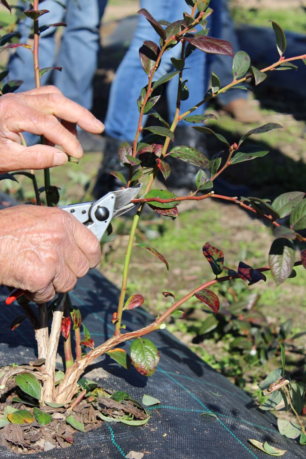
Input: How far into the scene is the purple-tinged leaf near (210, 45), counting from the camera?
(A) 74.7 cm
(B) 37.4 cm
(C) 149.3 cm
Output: A
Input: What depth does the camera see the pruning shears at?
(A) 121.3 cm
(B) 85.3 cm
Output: B
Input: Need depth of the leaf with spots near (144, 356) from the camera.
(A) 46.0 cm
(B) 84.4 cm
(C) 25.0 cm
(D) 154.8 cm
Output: B
